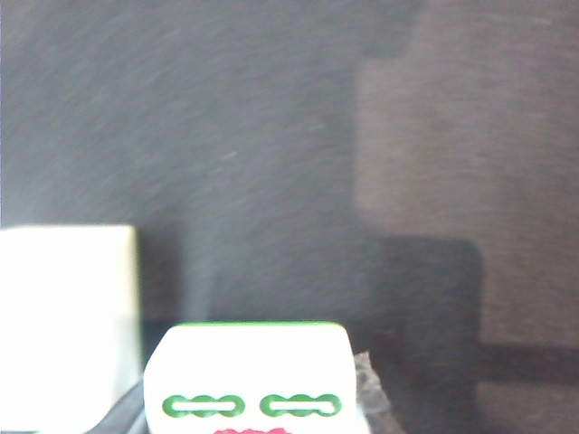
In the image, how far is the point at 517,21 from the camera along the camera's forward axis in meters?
0.101

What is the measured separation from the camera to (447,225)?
109 mm

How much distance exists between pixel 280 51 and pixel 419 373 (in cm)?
9.5

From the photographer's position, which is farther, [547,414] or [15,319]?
[547,414]

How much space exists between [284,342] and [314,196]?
1.54 inches

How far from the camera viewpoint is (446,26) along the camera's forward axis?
10.2 centimetres

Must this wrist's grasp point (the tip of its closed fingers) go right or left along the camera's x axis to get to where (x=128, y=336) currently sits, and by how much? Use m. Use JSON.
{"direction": "left", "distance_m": 0.036}

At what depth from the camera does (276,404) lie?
0.283 ft

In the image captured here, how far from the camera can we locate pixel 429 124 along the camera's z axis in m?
0.105

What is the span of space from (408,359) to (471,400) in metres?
0.021

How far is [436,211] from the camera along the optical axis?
108 mm

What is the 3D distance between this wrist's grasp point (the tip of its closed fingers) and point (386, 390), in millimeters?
41

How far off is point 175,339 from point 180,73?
0.068 meters

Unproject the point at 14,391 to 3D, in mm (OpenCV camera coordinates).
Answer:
(-65, 40, 94)

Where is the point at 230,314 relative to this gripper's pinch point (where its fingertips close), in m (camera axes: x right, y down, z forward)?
(-0.010, -0.011, 0.020)

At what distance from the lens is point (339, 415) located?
0.280ft

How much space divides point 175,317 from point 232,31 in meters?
0.079

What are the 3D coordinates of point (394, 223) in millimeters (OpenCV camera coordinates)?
(26, 2, 110)

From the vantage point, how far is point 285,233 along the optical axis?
0.367 feet

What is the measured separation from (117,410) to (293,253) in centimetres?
5.4

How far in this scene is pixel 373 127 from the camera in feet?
0.349

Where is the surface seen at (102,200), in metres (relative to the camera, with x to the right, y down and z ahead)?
(-0.055, -0.005, 0.116)
